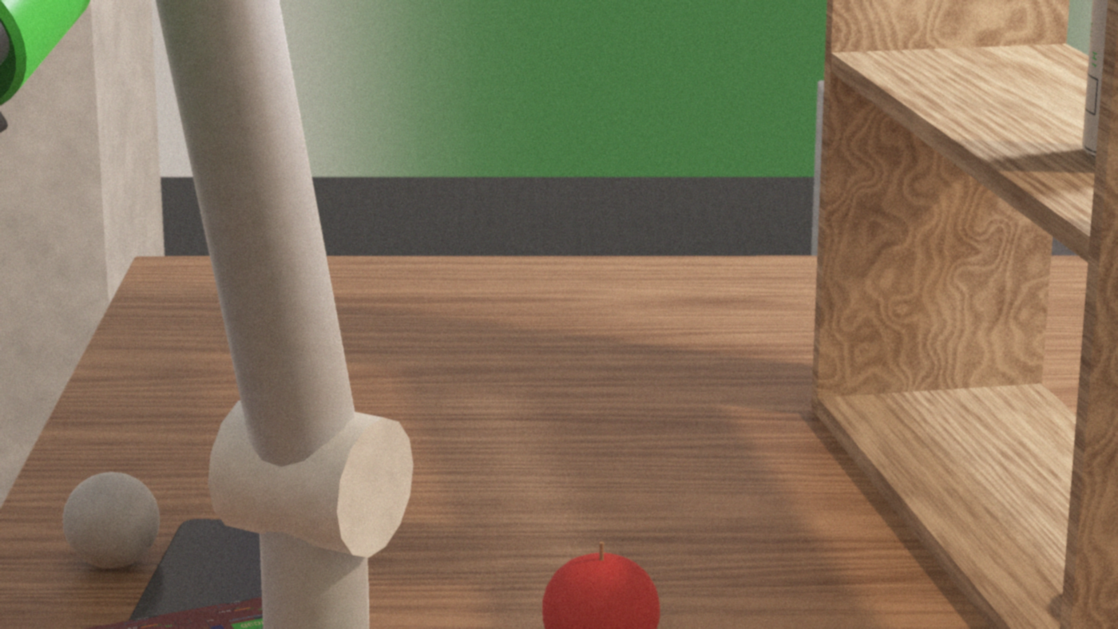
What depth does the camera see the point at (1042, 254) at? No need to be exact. 1.7 metres.
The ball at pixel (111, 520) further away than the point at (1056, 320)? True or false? False.
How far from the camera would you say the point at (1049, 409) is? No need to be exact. 1.6 metres.
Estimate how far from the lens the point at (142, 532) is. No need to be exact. 1.4 metres.
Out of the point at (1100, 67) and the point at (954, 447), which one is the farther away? The point at (954, 447).
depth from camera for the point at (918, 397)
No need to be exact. 1.7 metres.
